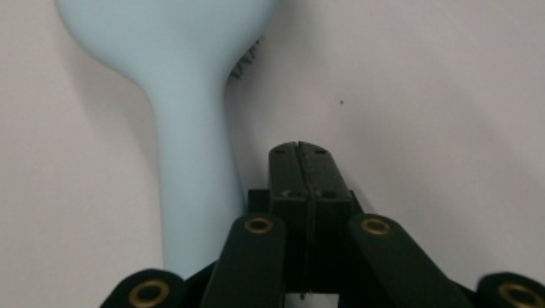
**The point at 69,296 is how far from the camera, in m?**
0.108 meters.

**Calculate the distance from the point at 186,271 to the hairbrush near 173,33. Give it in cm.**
6.6 centimeters.

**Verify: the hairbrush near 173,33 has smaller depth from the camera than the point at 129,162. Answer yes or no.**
Yes.

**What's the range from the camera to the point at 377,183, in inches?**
4.9 inches.

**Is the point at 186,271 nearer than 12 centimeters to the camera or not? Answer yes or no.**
Yes.

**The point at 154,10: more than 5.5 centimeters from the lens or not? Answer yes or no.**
Yes.

